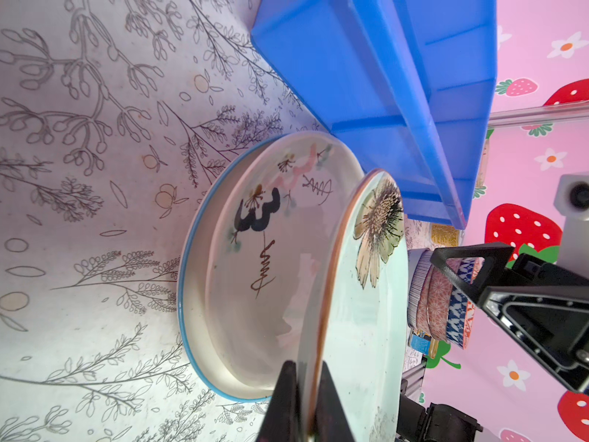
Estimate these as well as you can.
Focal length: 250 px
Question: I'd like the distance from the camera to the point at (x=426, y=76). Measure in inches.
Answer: approximately 16.3in

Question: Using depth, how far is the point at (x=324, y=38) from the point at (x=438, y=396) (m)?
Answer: approximately 0.872m

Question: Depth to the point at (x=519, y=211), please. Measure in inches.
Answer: approximately 26.4in

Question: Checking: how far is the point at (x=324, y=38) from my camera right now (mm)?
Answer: approximately 148mm

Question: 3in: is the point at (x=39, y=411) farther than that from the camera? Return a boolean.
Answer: true

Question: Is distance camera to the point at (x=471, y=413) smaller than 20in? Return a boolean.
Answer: false

